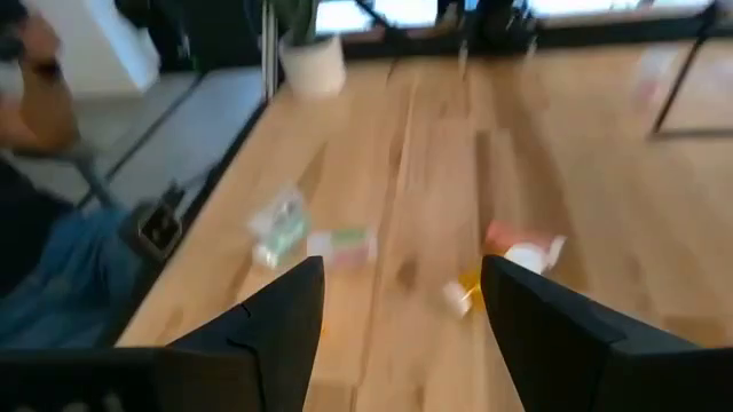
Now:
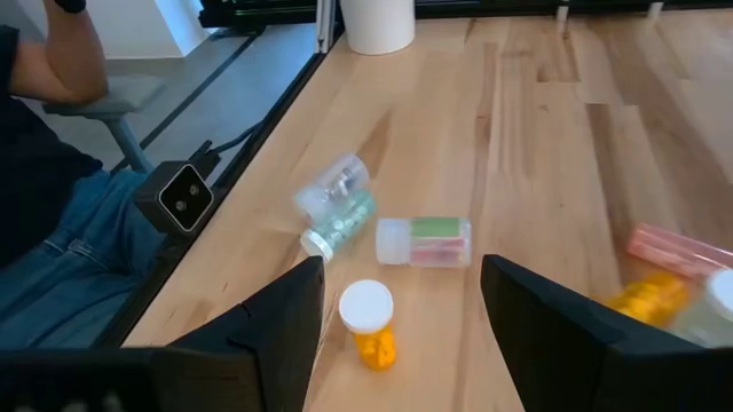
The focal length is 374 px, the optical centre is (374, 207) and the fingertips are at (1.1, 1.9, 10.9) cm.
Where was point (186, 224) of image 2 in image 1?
[160, 251]
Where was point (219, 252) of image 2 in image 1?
[187, 271]
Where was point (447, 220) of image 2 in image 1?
[358, 231]
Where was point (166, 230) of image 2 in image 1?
[144, 256]
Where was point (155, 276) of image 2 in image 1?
[135, 293]
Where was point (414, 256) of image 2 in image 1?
[336, 260]
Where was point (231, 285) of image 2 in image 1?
[200, 297]
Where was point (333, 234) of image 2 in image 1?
[278, 248]
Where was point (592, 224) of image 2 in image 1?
[466, 223]
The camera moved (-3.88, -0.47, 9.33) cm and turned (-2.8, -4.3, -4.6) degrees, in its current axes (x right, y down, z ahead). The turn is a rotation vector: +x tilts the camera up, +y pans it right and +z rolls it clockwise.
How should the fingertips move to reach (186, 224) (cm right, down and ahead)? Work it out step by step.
Match in image 1: (160, 251)
Lens distortion: small
Corrected for the turn = (160, 251) rotated by (2.8, 4.3, 4.6) degrees = (194, 216)
Parallax in x = 194 - 186 = 8 px, too small to triangulate
Estimated depth ≈ 29.4 cm
Right of the camera ≈ -15.0 cm
Down from the camera ≈ 1.4 cm
From the fingertips = (right, down, depth) - fingertips = (-15.0, 1.4, 29.4) - (1.1, 1.9, 10.9) = (-16.1, -0.5, 18.5) cm
If I closed now, would that point be between the fingertips? no
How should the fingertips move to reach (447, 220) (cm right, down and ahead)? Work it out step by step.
Match in image 1: (358, 231)
Lens distortion: small
Corrected for the turn = (358, 231) rotated by (2.8, 4.3, 4.6) degrees = (385, 212)
Parallax in x = 385 - 447 = -62 px
Pixels from centre = 385 - 374 = 11 px
Depth = (focal length · move right - pixels from centre · move ahead) / parallax = (374 · (-3.88) - 11 · 9.33) / (-62) = (-1451.12 - 102.63) / (-62) = -1553.75 / (-62) = 25.1 cm
Right of the camera = (x - centre x) · depth / focal length = (447 - 374) · 25.1 / 374 = 4.9 cm
Down from the camera = (y - centre y) · depth / focal length = (220 - 207) · 25.1 / 374 = 0.9 cm
From the fingertips = (right, down, depth) - fingertips = (4.9, 0.9, 25.1) - (1.1, 1.9, 10.9) = (3.8, -1.0, 14.2) cm
If I closed now, would that point be between the fingertips? no
